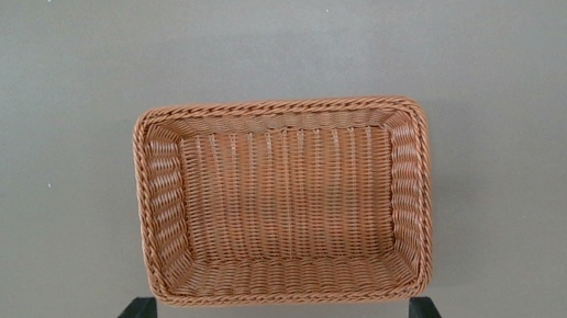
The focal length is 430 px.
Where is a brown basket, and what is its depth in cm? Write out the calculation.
Location: (275, 201)
Edge pixels: (140, 208), (428, 196)
Apparent size = √((428 − 140)² + (208 − 196)²) = 288 px
Physical size ≈ 33.8 cm
Depth = focal length × physical size ÷ apparent size = 430 × 33.8 ÷ 288 = 50.5 cm
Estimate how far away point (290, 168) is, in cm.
55.1
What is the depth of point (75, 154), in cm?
56.1
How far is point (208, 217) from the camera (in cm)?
56.1
